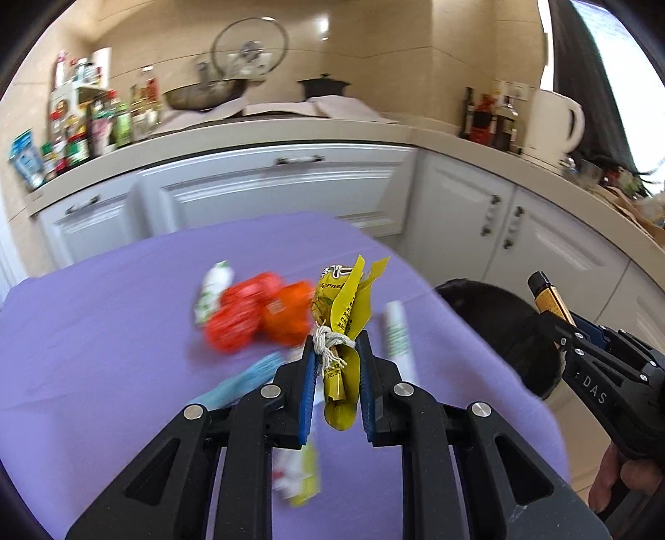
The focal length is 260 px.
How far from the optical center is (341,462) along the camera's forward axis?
14.0 cm

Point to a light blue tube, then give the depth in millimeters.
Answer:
(245, 378), 171 millimeters

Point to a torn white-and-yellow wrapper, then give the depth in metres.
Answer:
(297, 473), 0.116 metres

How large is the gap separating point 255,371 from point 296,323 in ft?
0.171

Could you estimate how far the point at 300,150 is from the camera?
0.561 m

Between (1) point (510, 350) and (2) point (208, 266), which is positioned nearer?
(2) point (208, 266)

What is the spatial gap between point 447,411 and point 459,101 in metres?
1.129

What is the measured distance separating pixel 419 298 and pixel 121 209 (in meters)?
0.683

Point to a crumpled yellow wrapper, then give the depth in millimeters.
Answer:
(343,328), 111 millimeters

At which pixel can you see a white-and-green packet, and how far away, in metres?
(214,290), 0.237 metres

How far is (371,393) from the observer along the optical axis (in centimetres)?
7.6

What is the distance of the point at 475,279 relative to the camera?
0.670 meters

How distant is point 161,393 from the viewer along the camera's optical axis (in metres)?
0.163

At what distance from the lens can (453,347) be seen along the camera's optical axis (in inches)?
8.78

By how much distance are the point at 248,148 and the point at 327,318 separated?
550mm

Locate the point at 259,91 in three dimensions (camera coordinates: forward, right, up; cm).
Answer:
(86.6, -33.8, 82.9)

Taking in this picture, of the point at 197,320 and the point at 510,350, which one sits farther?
the point at 510,350

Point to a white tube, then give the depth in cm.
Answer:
(397, 336), 22.1 cm

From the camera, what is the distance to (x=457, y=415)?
0.067 metres

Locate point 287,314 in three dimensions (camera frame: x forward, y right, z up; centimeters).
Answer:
(20.2, -3.9, -2.8)

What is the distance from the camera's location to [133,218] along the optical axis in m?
0.482

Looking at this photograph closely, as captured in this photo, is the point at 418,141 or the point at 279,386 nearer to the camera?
the point at 279,386
